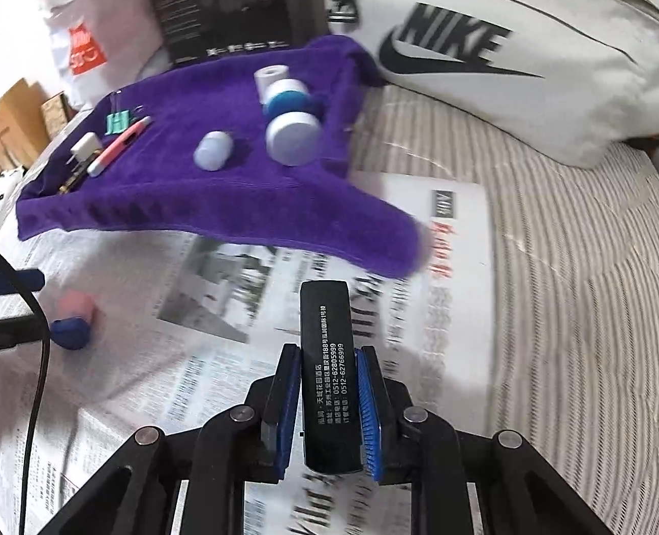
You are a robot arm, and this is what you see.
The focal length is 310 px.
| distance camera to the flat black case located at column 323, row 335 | 12.1 cm |
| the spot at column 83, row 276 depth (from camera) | 18.2 cm |
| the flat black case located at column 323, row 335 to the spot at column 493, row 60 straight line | 23.0 cm |
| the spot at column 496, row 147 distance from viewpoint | 21.2 cm |
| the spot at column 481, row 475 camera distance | 6.2 cm |
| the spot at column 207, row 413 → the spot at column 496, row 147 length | 26.7 cm |
